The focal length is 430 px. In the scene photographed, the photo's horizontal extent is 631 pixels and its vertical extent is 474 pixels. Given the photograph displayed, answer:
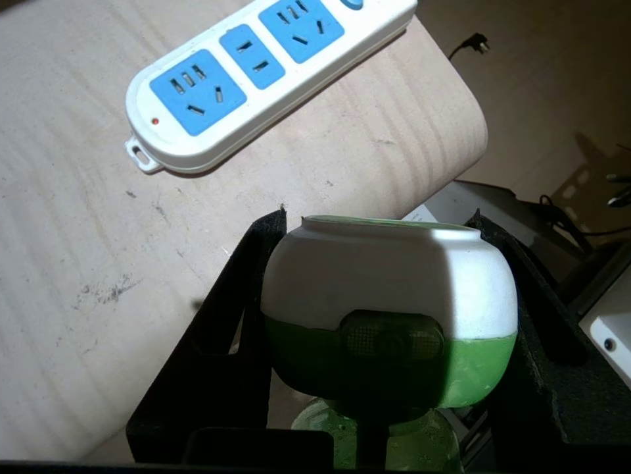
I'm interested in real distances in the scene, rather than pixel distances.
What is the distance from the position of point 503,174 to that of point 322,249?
3.696ft

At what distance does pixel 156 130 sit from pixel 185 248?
0.062m

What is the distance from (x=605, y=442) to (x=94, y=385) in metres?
0.222

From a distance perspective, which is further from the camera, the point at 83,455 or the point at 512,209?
the point at 512,209

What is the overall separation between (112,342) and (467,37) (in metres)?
1.169

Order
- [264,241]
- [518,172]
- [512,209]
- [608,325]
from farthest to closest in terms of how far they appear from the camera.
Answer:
1. [518,172]
2. [512,209]
3. [608,325]
4. [264,241]

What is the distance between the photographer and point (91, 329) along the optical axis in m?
0.218

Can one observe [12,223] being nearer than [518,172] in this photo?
Yes

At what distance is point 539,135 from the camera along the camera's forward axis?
1.116 meters

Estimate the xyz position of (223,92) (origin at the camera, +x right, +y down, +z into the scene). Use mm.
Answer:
(-45, -72, 215)

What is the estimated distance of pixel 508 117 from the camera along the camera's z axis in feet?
3.617

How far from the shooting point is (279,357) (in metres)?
0.085

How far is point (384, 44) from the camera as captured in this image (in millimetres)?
263

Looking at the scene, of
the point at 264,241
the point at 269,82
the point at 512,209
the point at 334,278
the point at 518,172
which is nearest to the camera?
the point at 334,278

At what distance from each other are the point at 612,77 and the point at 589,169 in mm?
295

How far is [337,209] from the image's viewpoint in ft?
0.811

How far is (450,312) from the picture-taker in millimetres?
78

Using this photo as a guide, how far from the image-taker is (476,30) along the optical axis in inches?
43.71

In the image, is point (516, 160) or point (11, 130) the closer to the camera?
point (11, 130)

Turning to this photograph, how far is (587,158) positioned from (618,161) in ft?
0.354

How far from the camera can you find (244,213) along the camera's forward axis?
9.38 inches

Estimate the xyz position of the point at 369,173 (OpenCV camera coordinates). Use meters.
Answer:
(0.032, -0.038, 0.253)

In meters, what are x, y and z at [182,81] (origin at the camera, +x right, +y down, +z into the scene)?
(-0.065, -0.076, 0.213)
